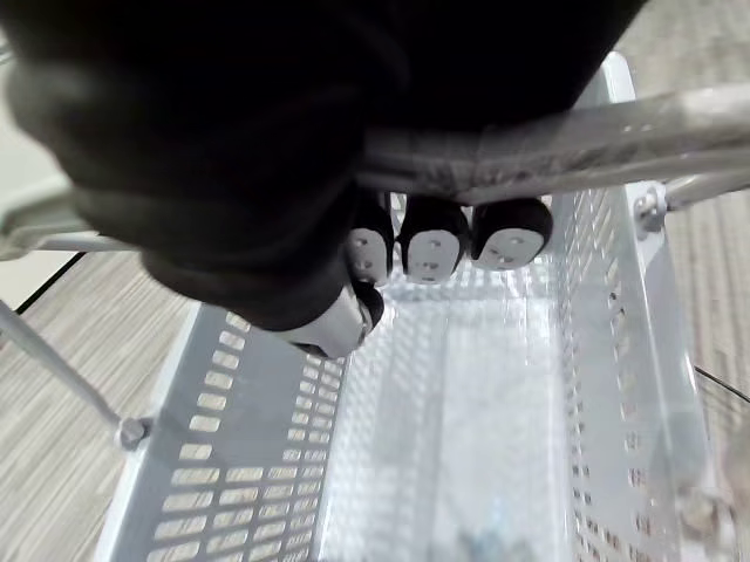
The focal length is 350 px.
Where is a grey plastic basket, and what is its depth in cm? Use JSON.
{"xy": [513, 418], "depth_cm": 30.6}
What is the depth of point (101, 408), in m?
0.21
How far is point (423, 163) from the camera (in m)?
0.07
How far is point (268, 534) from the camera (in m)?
0.26
